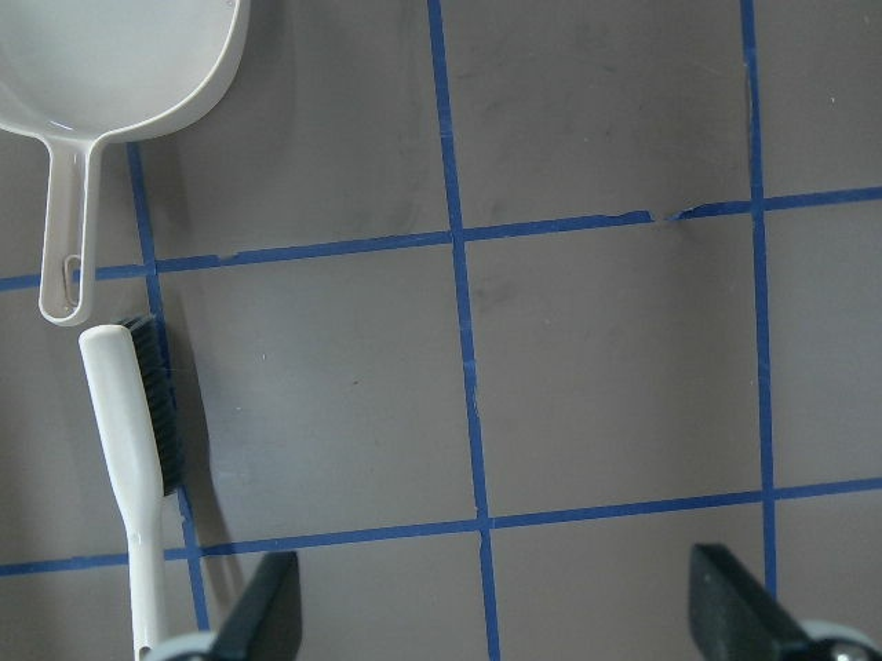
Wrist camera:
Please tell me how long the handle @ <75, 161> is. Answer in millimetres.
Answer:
130
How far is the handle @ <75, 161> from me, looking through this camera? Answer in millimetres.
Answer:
447
